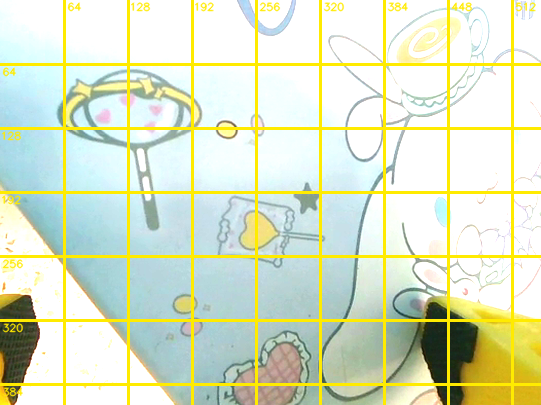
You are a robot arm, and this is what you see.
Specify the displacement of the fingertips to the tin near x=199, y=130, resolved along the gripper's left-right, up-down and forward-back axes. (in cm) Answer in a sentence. The arm brings its fingertips to the tin near x=199, y=130 by translating the gripper 1 cm left, 4 cm up and 1 cm forward.
